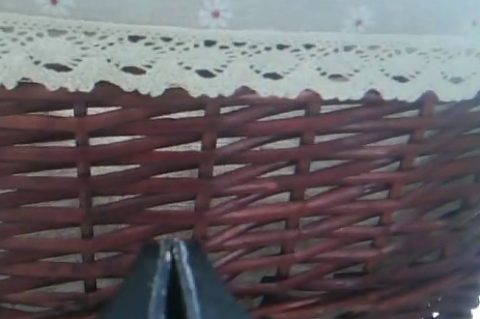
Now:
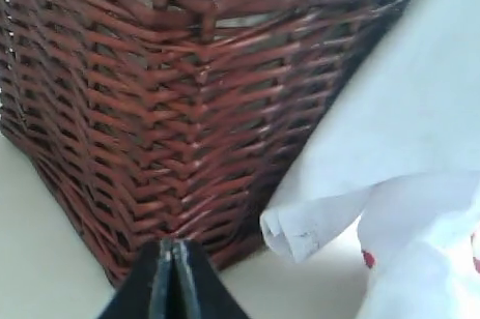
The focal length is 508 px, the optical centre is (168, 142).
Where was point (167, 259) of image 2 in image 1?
on the gripper
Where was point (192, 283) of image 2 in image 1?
on the gripper
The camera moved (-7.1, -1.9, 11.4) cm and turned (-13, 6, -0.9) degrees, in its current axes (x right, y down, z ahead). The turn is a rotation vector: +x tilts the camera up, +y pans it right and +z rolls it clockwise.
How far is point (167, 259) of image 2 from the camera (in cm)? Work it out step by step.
Match in image 1: it moves with the camera, so can't triangulate
Depth by eye ≈ 10.4 cm
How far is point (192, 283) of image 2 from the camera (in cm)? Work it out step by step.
Match in image 1: it moves with the camera, so can't triangulate
Depth by eye ≈ 9.4 cm
